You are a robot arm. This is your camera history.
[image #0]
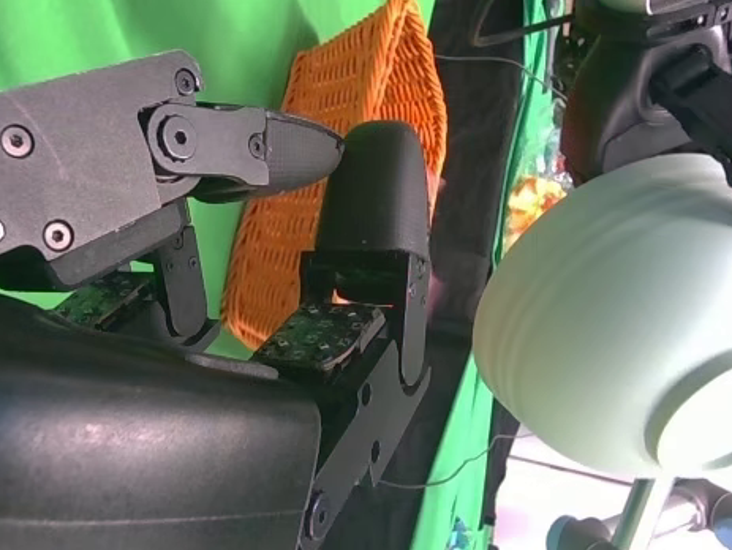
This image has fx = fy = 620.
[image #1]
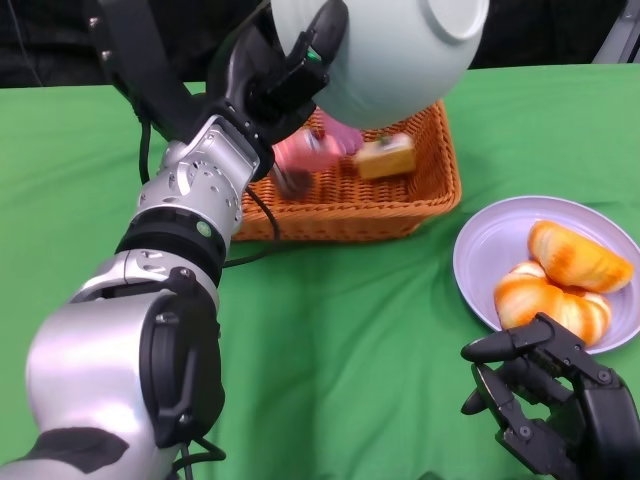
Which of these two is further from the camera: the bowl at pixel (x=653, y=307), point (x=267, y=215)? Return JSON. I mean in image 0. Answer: {"answer": "point (x=267, y=215)"}
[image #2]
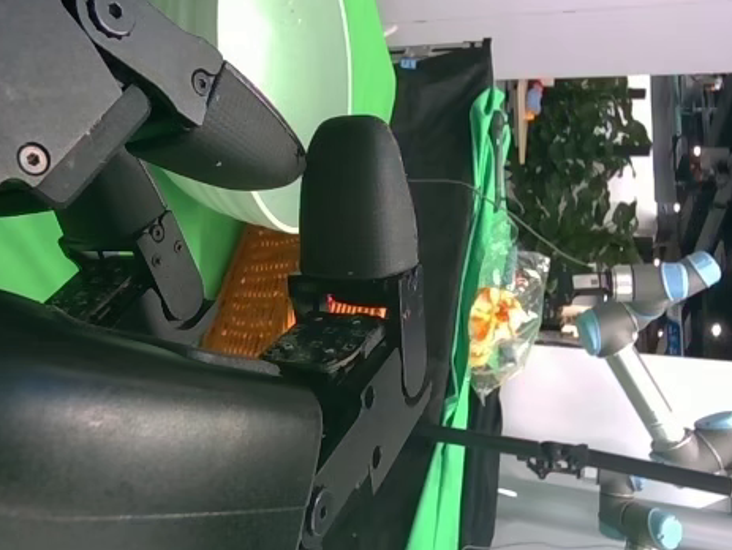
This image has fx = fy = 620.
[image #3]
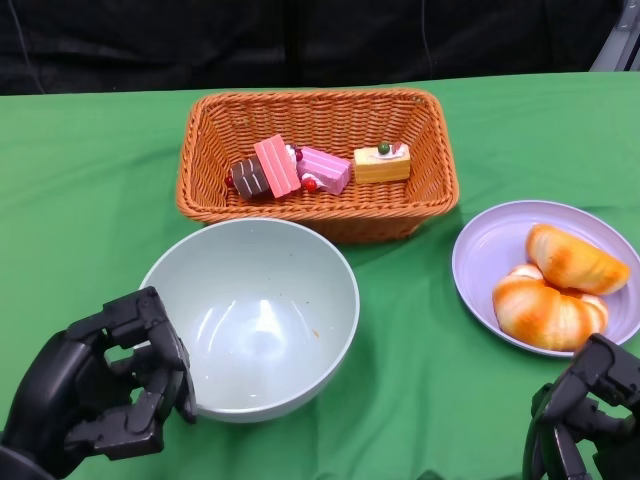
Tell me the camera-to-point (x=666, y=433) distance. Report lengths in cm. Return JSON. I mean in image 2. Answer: {"answer_cm": 154.0}
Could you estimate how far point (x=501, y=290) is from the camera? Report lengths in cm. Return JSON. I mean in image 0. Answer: {"answer_cm": 34.6}
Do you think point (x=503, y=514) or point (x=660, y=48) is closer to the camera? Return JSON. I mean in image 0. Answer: {"answer": "point (x=660, y=48)"}
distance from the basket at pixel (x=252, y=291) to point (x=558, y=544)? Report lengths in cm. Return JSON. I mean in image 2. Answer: {"answer_cm": 142.7}
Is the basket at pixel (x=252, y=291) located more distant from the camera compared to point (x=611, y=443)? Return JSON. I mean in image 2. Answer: {"answer": false}
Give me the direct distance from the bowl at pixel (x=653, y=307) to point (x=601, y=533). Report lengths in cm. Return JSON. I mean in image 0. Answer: {"answer_cm": 123.6}
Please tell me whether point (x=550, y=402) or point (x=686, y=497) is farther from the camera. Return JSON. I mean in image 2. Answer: {"answer": "point (x=550, y=402)"}
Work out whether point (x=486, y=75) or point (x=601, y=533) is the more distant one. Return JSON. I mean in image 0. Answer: {"answer": "point (x=601, y=533)"}
